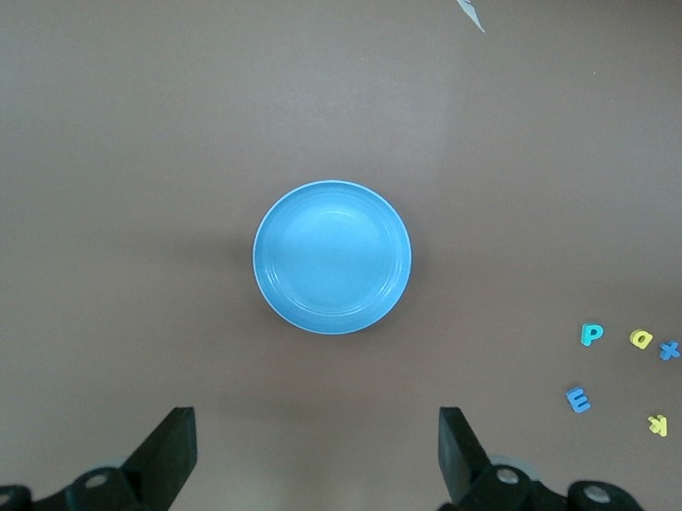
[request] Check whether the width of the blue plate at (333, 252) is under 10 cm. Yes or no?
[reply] No
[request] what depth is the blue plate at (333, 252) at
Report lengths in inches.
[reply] It's roughly 21 in from the lens.
